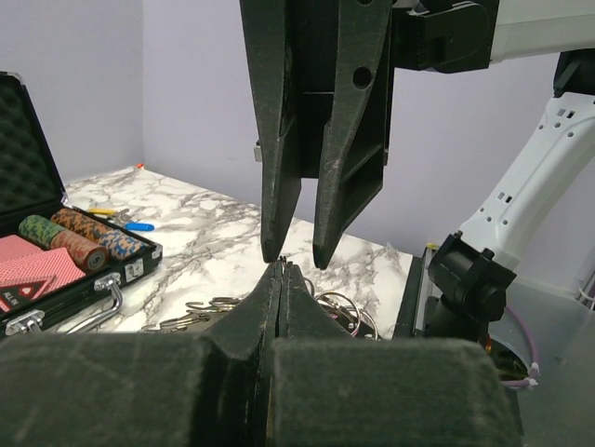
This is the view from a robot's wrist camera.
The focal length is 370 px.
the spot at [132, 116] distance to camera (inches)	34.8
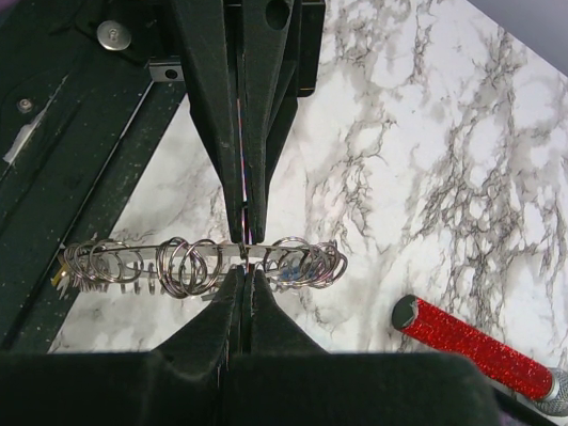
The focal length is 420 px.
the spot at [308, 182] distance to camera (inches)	16.9
